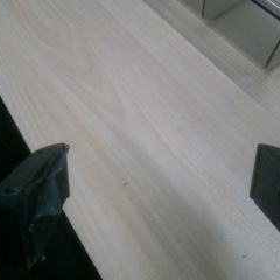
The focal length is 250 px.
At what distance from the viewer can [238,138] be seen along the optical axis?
157 mm

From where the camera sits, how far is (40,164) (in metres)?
0.079

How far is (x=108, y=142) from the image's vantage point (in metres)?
0.163

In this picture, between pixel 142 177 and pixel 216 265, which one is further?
pixel 142 177

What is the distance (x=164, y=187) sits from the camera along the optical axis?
0.148 m

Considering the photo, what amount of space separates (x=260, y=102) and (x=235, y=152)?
0.133 ft

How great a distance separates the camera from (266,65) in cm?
16.7

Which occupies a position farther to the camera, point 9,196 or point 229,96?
point 229,96

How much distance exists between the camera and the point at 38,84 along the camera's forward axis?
0.187 metres

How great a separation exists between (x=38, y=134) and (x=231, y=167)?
12.5 cm

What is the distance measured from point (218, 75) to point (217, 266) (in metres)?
0.120

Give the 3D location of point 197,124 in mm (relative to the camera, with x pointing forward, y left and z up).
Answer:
(163, -37, 10)

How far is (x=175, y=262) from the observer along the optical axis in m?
0.132

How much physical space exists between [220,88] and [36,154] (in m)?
0.130

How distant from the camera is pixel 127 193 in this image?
0.149m

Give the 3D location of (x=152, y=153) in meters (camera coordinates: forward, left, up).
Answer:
(0.157, -0.008, -0.008)

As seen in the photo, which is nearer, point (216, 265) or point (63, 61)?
point (216, 265)
